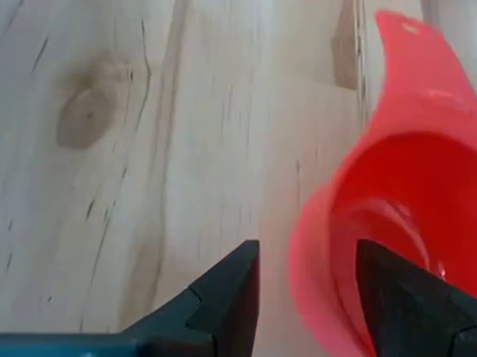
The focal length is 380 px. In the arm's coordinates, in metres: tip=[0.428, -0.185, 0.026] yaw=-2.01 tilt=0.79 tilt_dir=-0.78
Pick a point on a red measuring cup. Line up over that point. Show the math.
Red measuring cup: at (424, 194)
Going straight down, the gripper lands at: (277, 276)
Gap right in the image ≈ 0.051 m
Gap up in the image ≈ 0.030 m
Image right, in the arm's axes = (cos(yaw), sin(yaw)) = (cos(-2.01), sin(-2.01)) = (-0.425, -0.905)
Image up, in the arm's axes = (-sin(yaw), cos(yaw)) = (0.905, -0.425)
Move = gap right × image right + gap up × image up = 0.051 × (-0.425, -0.905) + 0.030 × (0.905, -0.425) = (0.005, -0.059) m
New position = tip + move = (0.428, -0.185) + (0.005, -0.059) = (0.433, -0.244) m
Length of the move = √(0.005² + (-0.059)²) = 0.059 m
Lined up before moving (within 0.02 m)? 0.059 ≥ 0.02, so no
